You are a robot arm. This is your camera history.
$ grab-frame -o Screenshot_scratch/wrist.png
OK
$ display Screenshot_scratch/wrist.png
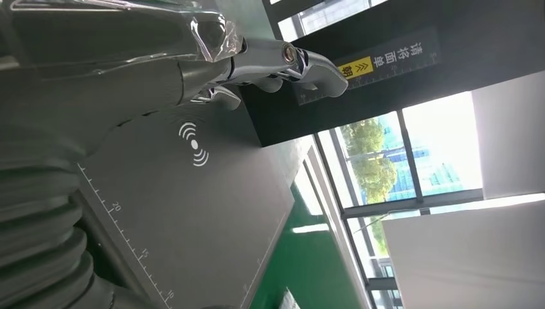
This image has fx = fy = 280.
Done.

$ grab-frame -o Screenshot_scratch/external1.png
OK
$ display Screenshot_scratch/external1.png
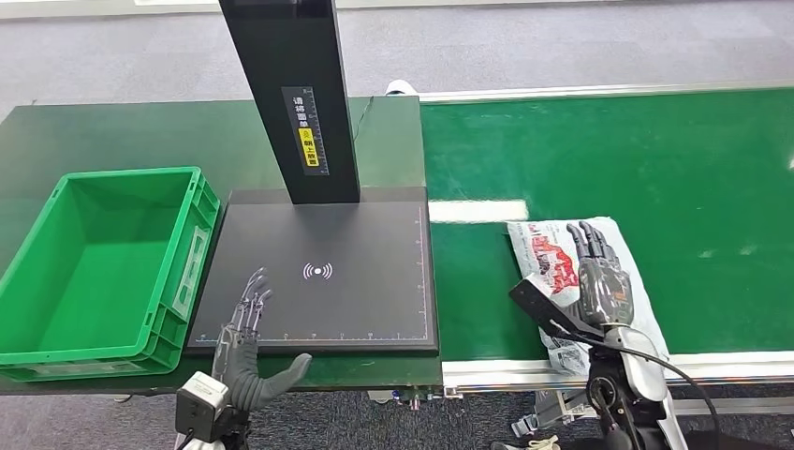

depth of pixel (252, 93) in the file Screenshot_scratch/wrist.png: 43.5cm
